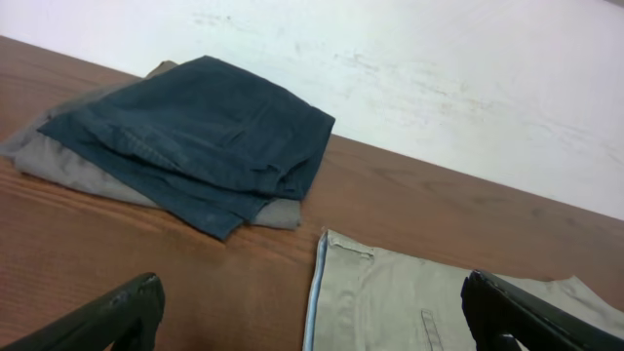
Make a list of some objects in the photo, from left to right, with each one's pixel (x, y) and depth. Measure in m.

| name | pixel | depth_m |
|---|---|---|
| gray folded cloth | [30, 151] | 0.308 |
| dark blue folded cloth | [210, 141] | 0.388 |
| gray folded cloth | [362, 296] | 0.312 |

